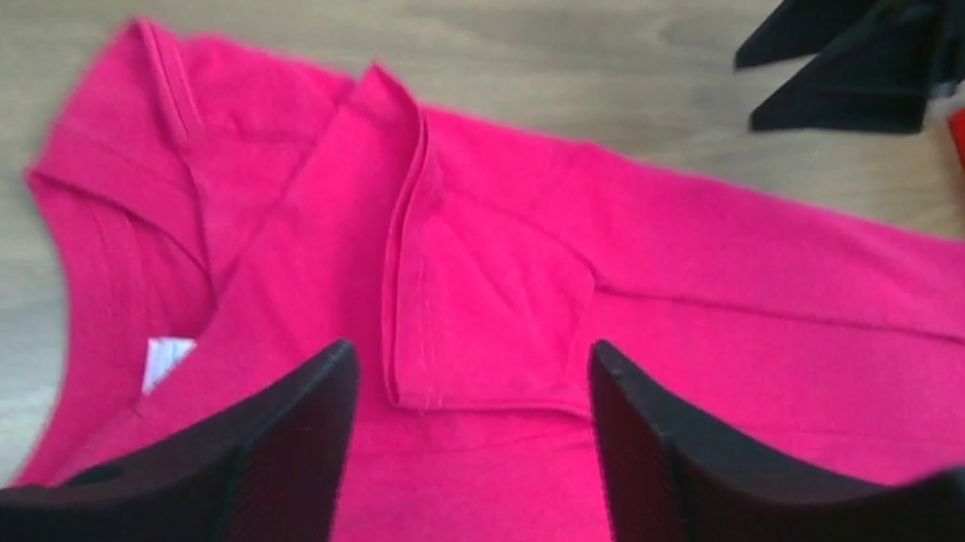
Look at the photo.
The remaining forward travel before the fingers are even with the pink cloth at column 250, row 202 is 12 centimetres.
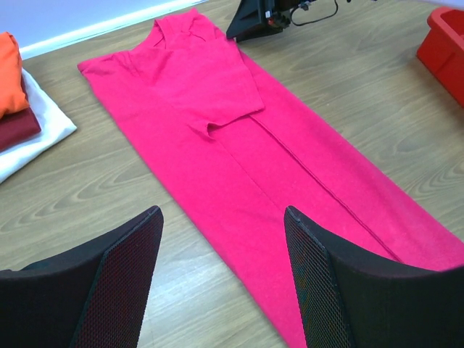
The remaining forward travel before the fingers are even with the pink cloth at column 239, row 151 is 23 centimetres.
